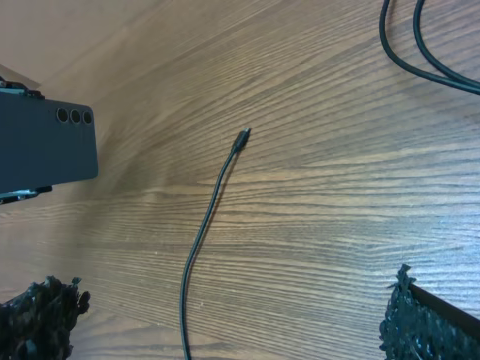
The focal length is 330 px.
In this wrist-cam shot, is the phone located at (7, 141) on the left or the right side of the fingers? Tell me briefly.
Left!
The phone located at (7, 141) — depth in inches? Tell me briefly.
9.9 in, roughly.
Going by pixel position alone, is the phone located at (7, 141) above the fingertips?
Yes.
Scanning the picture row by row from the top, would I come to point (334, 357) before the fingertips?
No.
